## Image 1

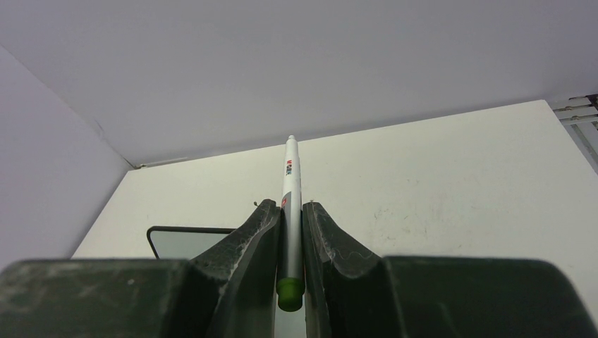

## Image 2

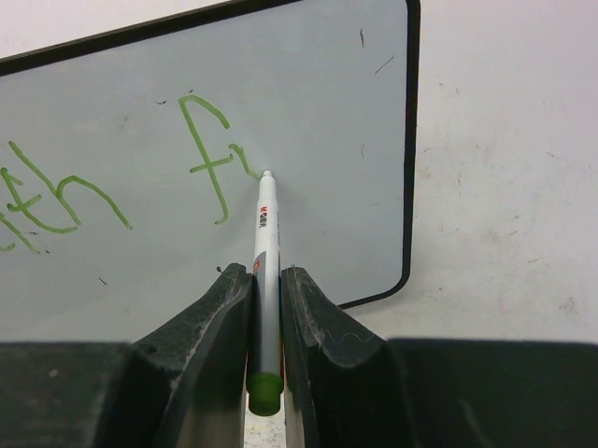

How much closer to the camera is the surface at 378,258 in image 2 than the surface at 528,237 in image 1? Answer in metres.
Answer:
0.185
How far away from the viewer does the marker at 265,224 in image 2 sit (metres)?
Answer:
0.170
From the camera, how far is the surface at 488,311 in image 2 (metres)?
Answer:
0.311
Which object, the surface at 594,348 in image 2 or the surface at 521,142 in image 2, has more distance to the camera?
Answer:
surface at 521,142 in image 2
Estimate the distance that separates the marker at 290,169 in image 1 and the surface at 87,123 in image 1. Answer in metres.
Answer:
0.913
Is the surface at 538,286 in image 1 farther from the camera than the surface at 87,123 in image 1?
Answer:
no
